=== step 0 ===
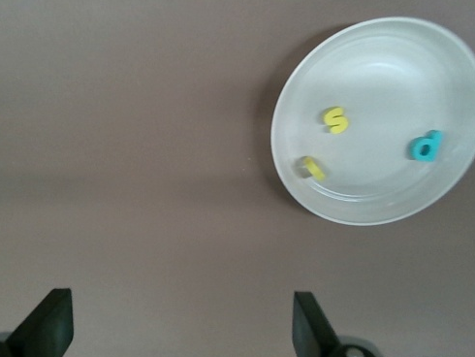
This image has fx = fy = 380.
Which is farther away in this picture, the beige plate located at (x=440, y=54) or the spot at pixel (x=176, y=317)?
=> the spot at pixel (x=176, y=317)
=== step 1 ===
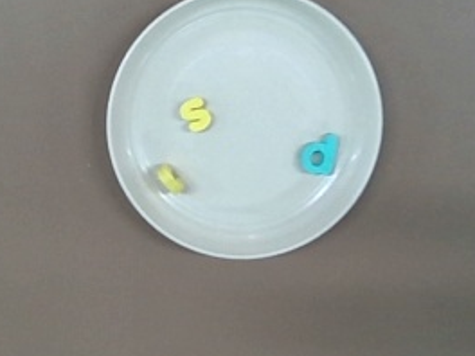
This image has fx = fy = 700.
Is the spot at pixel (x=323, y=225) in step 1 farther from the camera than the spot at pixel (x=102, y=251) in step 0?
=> yep
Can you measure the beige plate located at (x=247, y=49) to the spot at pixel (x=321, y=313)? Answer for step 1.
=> about 216 mm
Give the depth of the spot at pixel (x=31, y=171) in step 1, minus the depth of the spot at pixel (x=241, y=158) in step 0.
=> 142 mm
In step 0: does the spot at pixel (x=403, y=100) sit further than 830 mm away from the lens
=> nope
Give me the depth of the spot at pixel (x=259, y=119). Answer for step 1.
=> about 525 mm
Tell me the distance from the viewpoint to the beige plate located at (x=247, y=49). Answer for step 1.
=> about 513 mm
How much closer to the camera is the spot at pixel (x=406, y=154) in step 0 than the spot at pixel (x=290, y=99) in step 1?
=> 134 mm
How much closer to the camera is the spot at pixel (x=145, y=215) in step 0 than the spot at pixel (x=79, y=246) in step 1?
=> 138 mm
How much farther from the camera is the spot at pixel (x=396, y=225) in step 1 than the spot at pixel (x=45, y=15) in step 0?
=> 233 mm
